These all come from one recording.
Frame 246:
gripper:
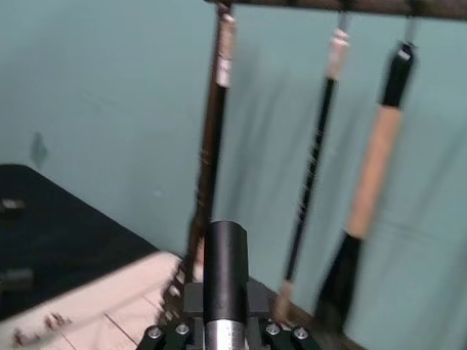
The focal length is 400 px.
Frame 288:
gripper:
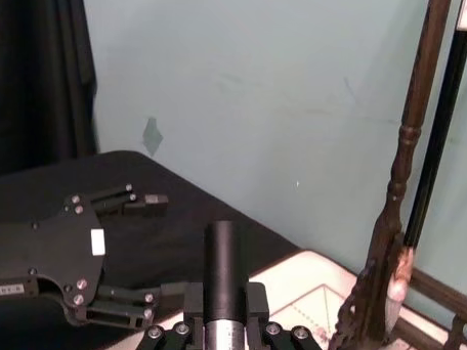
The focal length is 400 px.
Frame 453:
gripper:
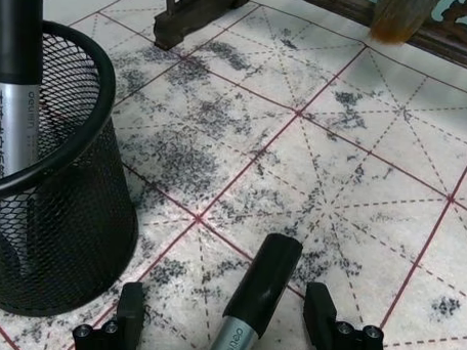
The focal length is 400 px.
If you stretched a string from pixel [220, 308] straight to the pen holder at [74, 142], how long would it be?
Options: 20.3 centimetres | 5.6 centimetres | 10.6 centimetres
10.6 centimetres

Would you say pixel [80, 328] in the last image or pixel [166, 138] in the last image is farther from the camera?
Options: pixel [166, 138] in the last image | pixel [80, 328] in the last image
pixel [166, 138] in the last image

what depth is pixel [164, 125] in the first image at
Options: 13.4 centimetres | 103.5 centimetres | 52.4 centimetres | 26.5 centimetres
52.4 centimetres

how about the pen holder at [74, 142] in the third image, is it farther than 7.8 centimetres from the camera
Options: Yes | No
Yes

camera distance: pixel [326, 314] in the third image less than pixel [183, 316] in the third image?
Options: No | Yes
Yes

